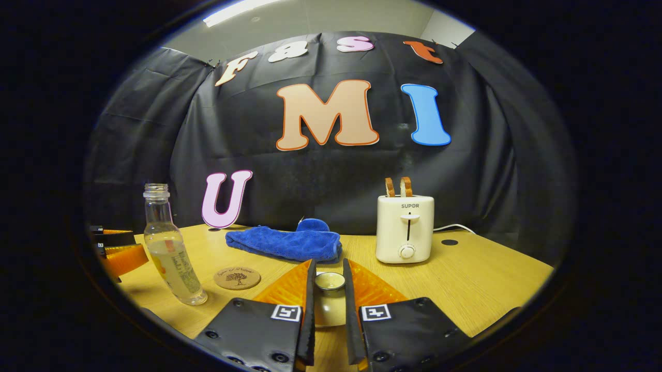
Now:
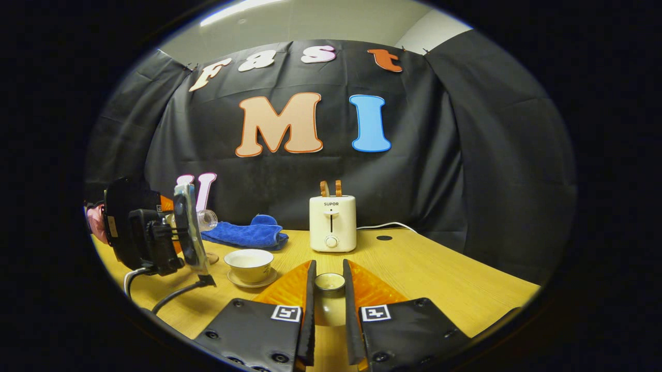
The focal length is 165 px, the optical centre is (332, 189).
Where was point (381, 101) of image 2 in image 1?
[434, 91]
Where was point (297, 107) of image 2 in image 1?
[345, 94]
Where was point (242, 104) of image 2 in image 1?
[280, 92]
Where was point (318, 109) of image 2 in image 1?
[369, 97]
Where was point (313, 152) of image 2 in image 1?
[369, 145]
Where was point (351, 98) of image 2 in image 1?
[403, 87]
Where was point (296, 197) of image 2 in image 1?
[350, 197]
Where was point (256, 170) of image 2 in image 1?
[301, 166]
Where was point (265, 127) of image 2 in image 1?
[310, 116]
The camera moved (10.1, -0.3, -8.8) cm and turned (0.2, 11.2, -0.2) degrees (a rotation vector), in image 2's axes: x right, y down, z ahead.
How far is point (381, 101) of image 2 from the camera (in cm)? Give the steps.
Match in image 1: (434, 91)
Lens distortion: too large to triangulate
Depth by eye ≈ 66.7 cm
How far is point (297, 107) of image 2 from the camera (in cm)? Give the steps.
Match in image 1: (345, 94)
Lens distortion: too large to triangulate
Depth by eye ≈ 65.9 cm
